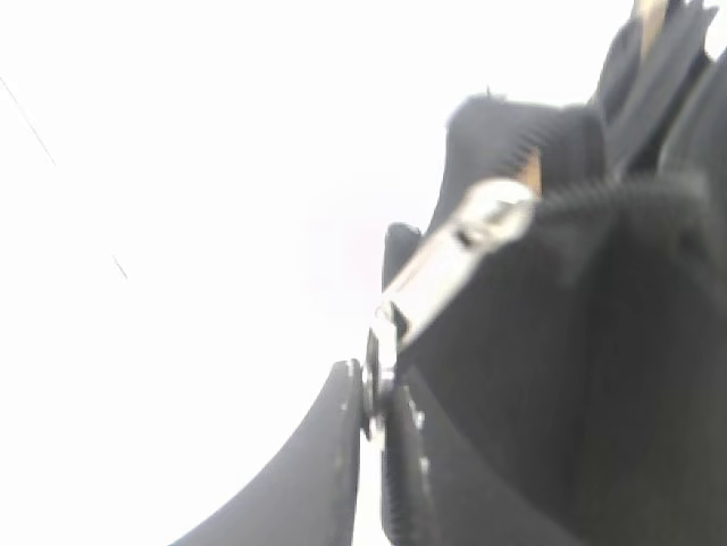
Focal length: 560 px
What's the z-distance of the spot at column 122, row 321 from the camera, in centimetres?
about 25.4 cm

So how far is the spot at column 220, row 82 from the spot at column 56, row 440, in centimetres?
about 25.0 cm

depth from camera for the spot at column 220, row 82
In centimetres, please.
about 38.1 cm

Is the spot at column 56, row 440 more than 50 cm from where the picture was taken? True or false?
false

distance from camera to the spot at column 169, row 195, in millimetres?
about 307 mm

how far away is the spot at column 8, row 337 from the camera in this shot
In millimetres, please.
about 246 mm

